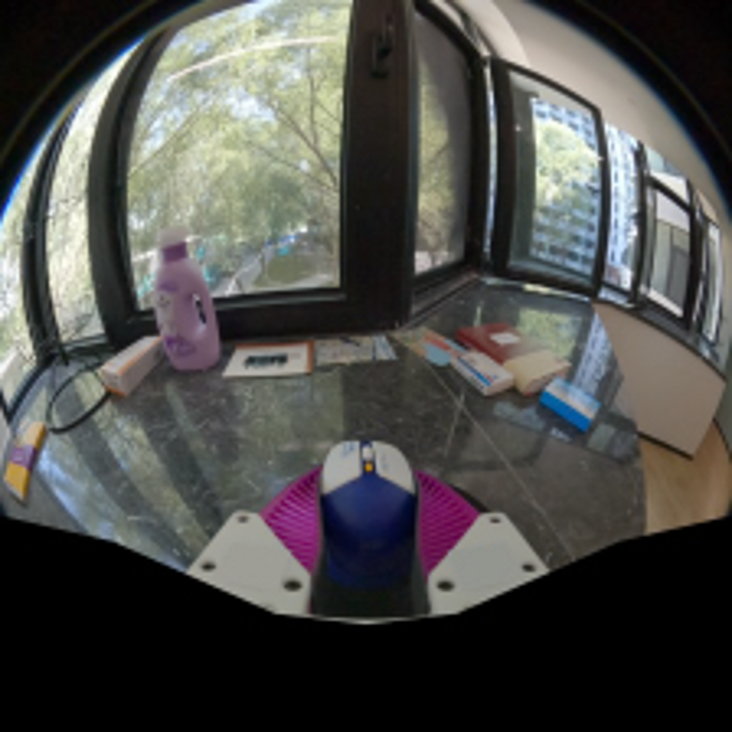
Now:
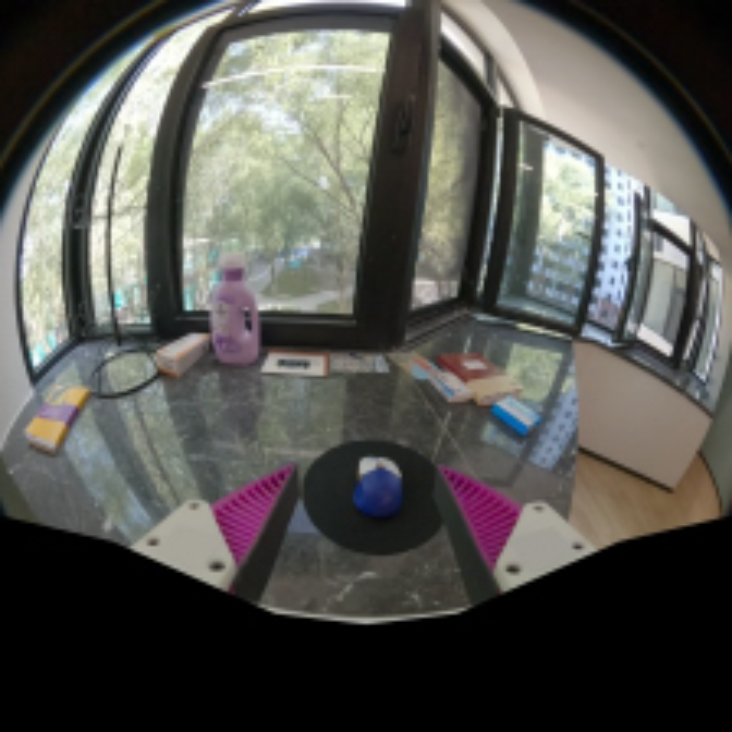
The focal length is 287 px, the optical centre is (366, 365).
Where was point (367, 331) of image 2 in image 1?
[361, 306]
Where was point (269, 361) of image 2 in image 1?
[235, 360]
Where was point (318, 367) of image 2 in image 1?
[299, 361]
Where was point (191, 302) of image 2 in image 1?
[144, 299]
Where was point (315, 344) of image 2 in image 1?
[295, 331]
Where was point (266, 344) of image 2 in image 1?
[231, 339]
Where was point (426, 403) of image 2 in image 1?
[454, 399]
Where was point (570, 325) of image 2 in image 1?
[587, 286]
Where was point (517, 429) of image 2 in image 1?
[577, 424]
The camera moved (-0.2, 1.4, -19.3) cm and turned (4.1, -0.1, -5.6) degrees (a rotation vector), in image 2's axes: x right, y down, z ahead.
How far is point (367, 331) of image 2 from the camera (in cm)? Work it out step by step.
In image 1: (361, 306)
Lens distortion: small
Corrected for the turn = (361, 306) rotated by (-4.1, 0.1, 5.6) degrees = (366, 327)
Disparity in y = 327 - 331 = -4 px, too small to triangulate
Depth by eye: about 79.0 cm
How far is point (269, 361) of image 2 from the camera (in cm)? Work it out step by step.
In image 1: (235, 360)
Lens distortion: too large to triangulate
Depth by eye: about 69.9 cm
